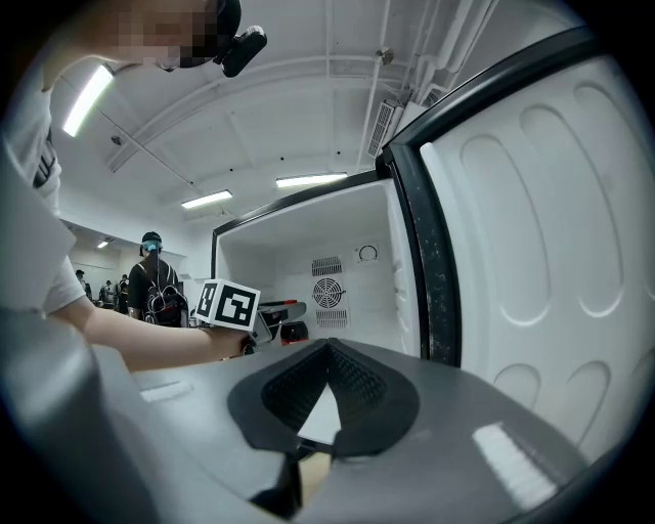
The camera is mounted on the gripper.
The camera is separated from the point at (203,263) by 357.1 centimeters.
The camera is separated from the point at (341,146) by 246.5 centimeters.
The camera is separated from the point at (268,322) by 24.6 centimeters.
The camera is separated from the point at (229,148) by 209.3 centimeters.
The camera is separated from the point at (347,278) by 40.8 centimeters.
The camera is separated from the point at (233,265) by 34.3 centimeters.
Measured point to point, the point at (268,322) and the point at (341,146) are 314.4 centimeters apart.
